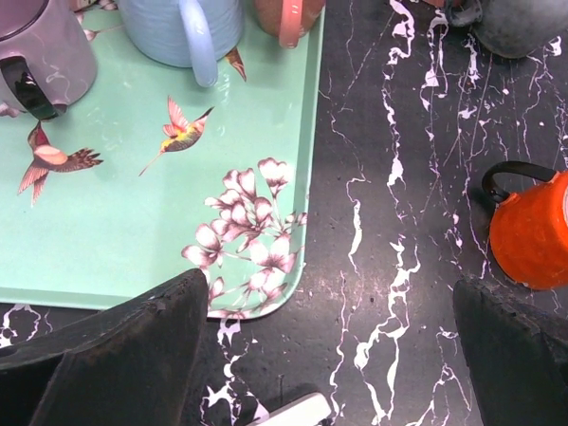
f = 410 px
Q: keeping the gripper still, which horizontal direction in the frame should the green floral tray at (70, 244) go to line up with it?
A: Right.
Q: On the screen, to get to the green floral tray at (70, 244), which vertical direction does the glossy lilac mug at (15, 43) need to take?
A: Down.
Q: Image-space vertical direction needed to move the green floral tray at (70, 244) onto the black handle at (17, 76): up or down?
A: Up.
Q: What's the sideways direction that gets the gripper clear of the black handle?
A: Right.
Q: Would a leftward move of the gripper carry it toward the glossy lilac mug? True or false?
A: True.
